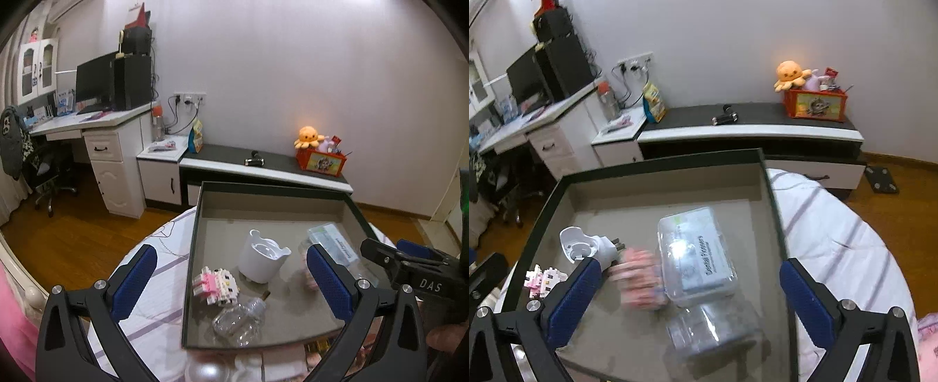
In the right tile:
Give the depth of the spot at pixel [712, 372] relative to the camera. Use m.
Approx. 0.129 m.

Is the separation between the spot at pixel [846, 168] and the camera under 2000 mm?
Yep.

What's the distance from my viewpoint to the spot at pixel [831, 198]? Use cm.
Approx. 23.7 cm.

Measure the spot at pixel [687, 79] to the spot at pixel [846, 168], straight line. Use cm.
Approx. 102.0 cm.

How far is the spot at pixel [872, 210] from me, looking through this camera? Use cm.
Approx. 98.1 cm.

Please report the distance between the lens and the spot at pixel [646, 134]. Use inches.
Approx. 43.3 in.

